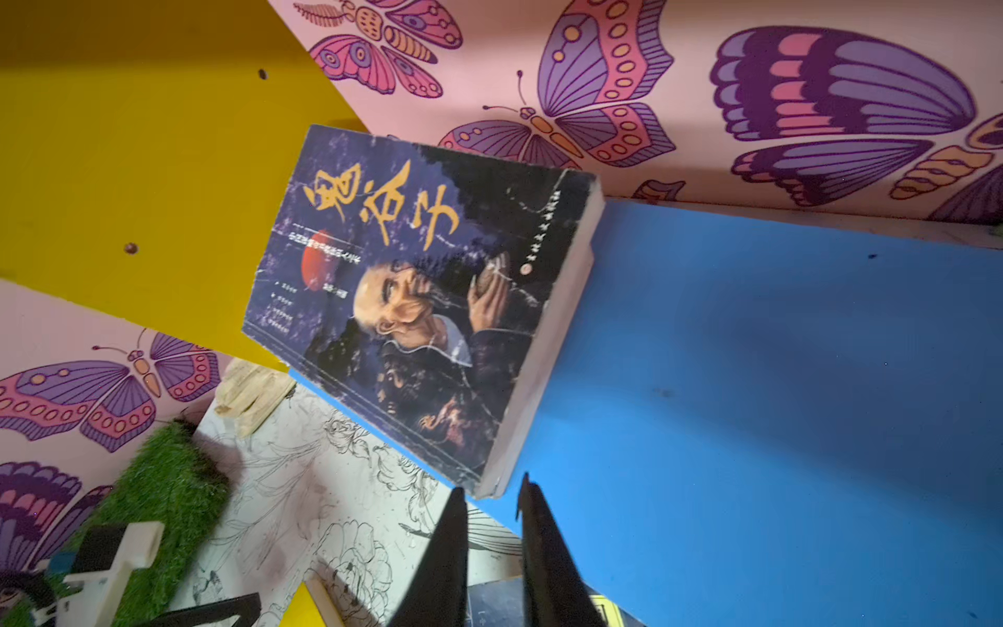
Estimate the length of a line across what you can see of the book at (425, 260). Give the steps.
Real span: about 14.4 cm
Endpoints: (364, 422), (467, 153)
Span in pixels = sqrt((467 - 364)^2 + (422 - 153)^2) = 288 px
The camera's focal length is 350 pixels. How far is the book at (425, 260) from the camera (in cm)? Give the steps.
Depth = focal length * real span / span in pixels = 350 * 14.4 / 288 = 17.5 cm
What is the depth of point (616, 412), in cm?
18.9
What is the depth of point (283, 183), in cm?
25.7
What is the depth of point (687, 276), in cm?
20.2
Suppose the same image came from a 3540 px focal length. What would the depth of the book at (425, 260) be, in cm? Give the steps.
Depth = focal length * real span / span in pixels = 3540 * 14.4 / 288 = 177.0 cm
